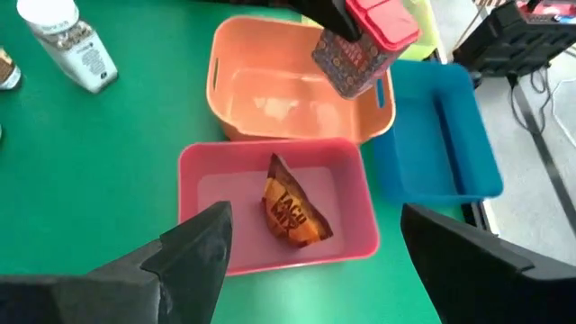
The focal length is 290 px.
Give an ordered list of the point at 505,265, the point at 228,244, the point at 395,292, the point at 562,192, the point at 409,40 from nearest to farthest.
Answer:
the point at 505,265
the point at 228,244
the point at 409,40
the point at 395,292
the point at 562,192

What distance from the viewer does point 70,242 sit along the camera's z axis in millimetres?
297

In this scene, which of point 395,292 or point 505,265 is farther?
point 395,292

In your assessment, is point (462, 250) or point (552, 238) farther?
point (552, 238)

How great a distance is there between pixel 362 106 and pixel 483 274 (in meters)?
0.35

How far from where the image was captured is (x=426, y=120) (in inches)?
17.05

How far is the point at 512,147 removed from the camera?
61.34 inches

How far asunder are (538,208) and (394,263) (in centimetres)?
155.4

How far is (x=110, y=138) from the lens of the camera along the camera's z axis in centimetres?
34.6

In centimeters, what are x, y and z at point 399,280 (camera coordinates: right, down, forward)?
(12.5, 13.6, 33.8)

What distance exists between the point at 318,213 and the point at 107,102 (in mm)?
307

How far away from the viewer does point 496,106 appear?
1.65m

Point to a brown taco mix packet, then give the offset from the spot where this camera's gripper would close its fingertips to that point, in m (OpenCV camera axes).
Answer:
(290, 213), offset (-0.012, 0.028, 0.166)

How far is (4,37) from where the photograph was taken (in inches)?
14.69

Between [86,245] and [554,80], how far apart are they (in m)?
2.49

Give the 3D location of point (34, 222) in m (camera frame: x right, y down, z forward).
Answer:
(-0.265, 0.061, 0.298)

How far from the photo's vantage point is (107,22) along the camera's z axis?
408mm

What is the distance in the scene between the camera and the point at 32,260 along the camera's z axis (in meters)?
0.28

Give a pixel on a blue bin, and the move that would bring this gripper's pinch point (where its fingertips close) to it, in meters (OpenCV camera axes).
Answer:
(436, 143), offset (0.197, -0.047, 0.309)
